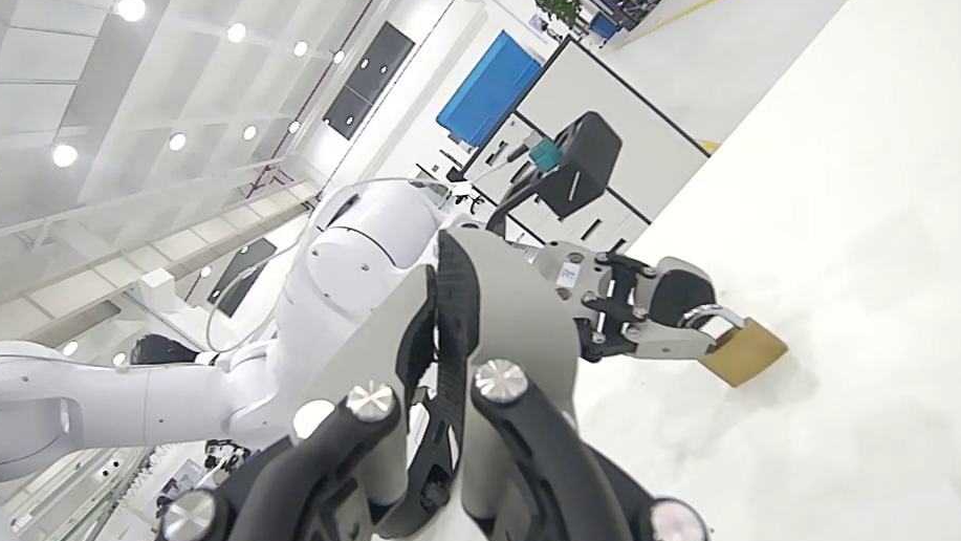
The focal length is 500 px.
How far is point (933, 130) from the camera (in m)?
0.311
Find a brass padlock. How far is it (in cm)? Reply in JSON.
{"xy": [745, 355], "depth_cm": 32.4}
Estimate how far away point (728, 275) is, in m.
0.418
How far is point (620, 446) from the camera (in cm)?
40.5
